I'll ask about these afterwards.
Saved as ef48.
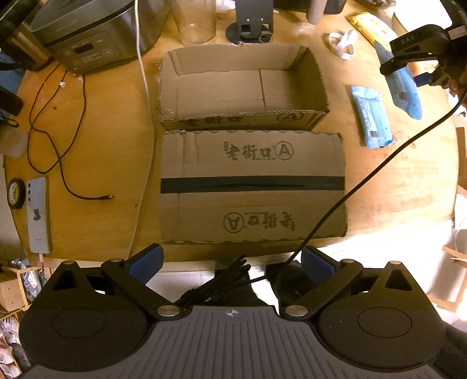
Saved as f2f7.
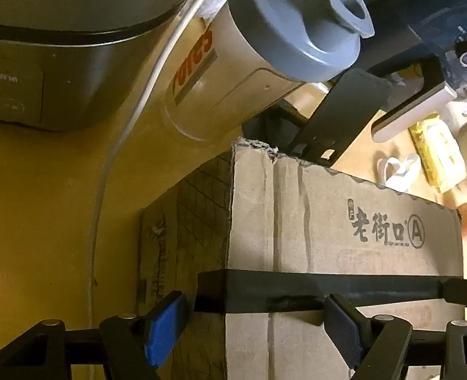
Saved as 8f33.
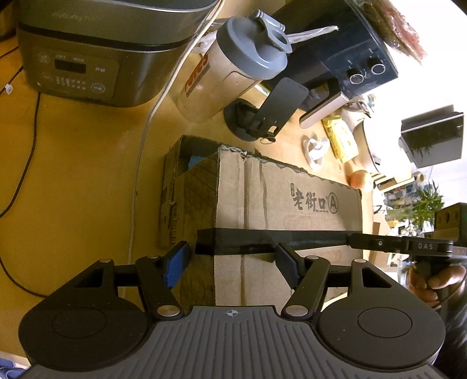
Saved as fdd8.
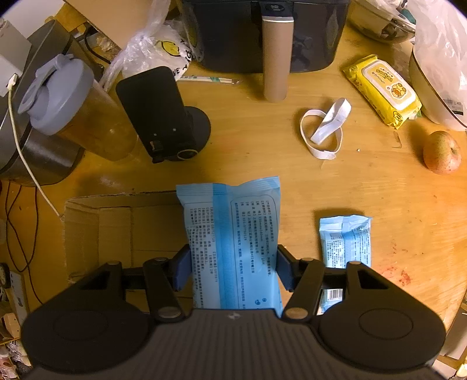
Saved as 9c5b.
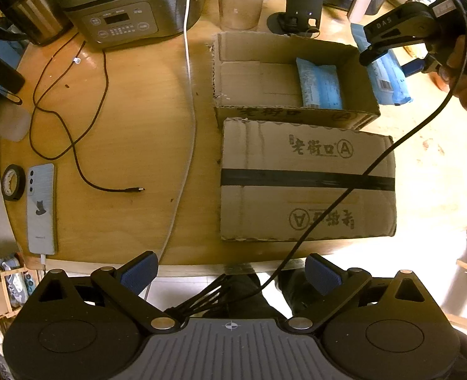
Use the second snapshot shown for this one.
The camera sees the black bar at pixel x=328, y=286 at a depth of 0.14 metres.
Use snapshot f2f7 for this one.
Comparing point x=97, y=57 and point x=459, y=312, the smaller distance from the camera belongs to point x=97, y=57.
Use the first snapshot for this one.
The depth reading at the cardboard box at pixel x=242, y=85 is 0.33 metres.
